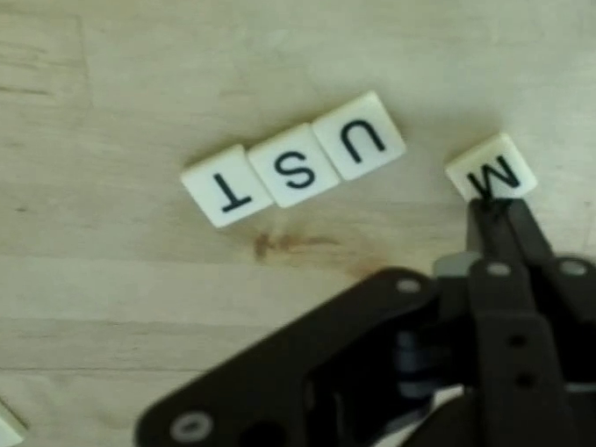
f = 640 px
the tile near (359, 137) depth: 16.5cm
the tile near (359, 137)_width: 1.9cm
